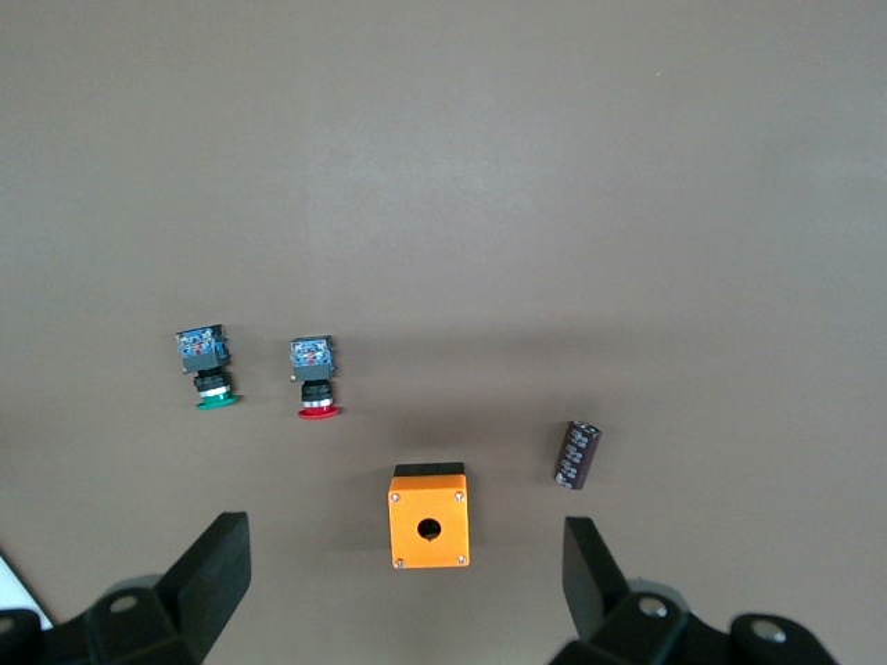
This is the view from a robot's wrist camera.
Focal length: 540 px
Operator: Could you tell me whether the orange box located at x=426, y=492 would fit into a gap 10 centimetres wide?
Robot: Yes.
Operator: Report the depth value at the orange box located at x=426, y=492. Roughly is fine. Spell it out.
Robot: Forty-nine centimetres.
